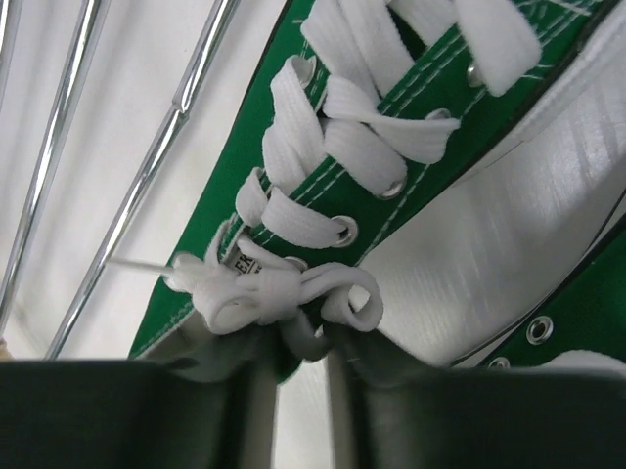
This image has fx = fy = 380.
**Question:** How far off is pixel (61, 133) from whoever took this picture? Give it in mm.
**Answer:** 234

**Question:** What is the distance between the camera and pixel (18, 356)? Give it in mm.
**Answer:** 355

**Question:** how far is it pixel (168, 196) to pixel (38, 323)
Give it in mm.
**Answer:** 211

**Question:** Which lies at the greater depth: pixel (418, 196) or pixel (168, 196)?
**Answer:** pixel (168, 196)

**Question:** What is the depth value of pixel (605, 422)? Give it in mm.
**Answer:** 31

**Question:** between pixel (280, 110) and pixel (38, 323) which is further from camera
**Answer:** pixel (38, 323)

